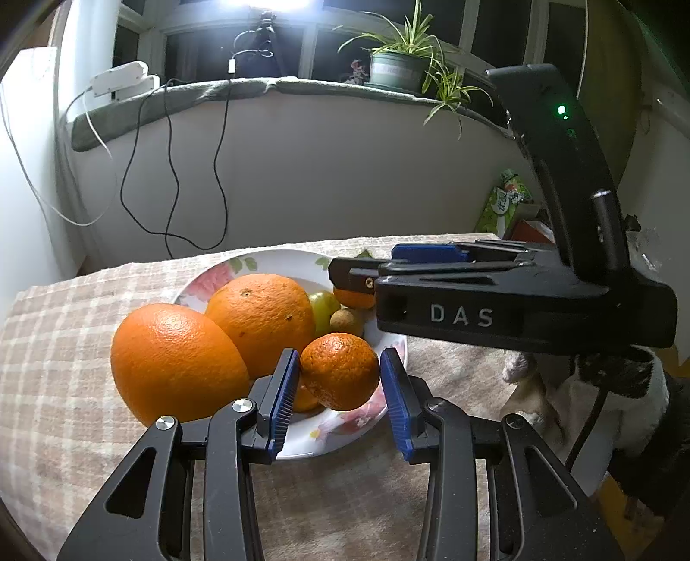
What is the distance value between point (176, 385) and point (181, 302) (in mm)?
119

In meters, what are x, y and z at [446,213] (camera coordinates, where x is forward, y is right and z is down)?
(0.752, 0.325, -0.226)

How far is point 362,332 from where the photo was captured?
0.199 metres

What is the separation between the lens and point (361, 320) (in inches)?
7.75

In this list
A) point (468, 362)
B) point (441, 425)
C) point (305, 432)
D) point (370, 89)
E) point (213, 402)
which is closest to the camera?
point (441, 425)

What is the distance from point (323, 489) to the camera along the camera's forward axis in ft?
0.418

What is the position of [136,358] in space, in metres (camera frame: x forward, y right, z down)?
(0.079, -0.080, 0.028)

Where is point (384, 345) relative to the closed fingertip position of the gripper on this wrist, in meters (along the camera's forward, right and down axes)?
(0.056, 0.032, 0.007)

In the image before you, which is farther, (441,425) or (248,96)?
(248,96)

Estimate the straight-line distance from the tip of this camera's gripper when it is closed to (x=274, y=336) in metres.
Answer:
0.039

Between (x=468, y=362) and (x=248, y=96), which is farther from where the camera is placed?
(x=248, y=96)

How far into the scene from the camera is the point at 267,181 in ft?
1.669

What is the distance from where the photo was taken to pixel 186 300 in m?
0.183

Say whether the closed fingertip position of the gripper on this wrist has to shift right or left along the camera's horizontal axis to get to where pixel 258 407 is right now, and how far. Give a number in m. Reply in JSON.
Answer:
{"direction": "left", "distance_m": 0.027}

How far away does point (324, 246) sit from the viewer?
31.5 centimetres

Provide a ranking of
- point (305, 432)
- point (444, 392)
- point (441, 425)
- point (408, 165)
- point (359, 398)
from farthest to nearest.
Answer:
point (408, 165) → point (444, 392) → point (305, 432) → point (359, 398) → point (441, 425)

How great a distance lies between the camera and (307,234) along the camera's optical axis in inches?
25.10

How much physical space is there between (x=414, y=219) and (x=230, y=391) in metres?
0.718

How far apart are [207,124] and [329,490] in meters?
0.537

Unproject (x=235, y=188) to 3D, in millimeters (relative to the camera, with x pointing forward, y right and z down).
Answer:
(492, -218, -203)

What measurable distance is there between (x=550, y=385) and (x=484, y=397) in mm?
111

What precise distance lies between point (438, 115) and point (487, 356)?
0.576m

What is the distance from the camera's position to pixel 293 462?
0.139 meters

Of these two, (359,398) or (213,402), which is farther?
(359,398)

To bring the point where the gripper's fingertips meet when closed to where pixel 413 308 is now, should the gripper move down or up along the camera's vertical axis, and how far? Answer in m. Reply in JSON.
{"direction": "up", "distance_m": 0.028}

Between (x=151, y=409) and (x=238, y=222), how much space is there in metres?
0.529

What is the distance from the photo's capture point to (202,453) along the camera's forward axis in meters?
0.062
